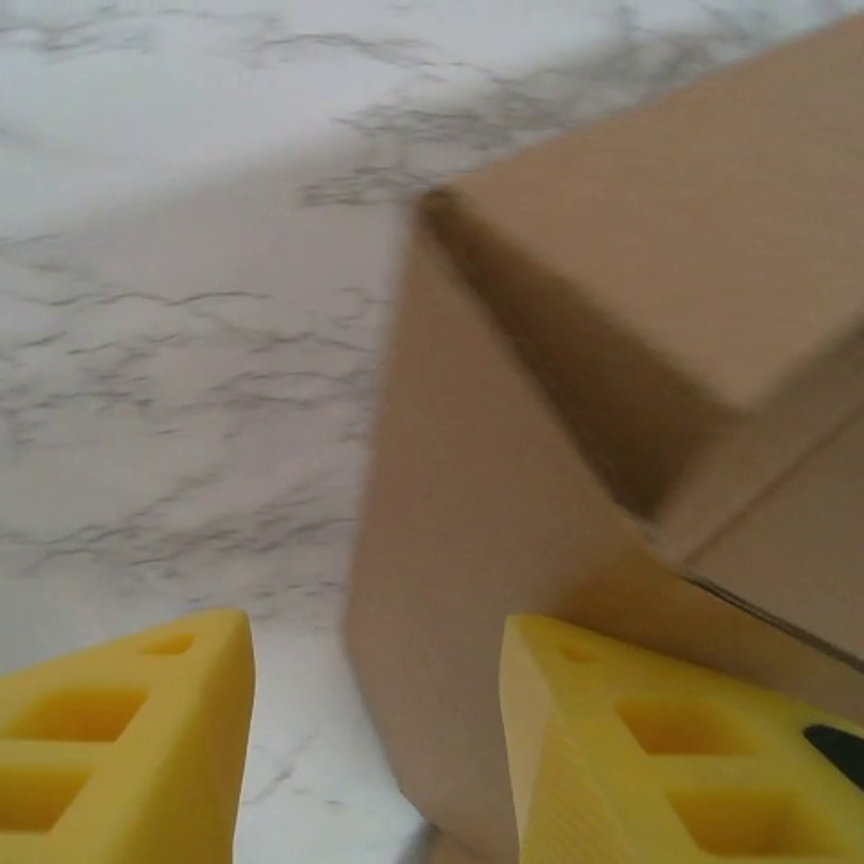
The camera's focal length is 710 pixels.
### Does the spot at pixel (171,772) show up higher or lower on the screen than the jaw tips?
Lower

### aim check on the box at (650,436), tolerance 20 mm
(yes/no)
No

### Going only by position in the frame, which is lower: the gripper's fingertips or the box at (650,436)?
The gripper's fingertips

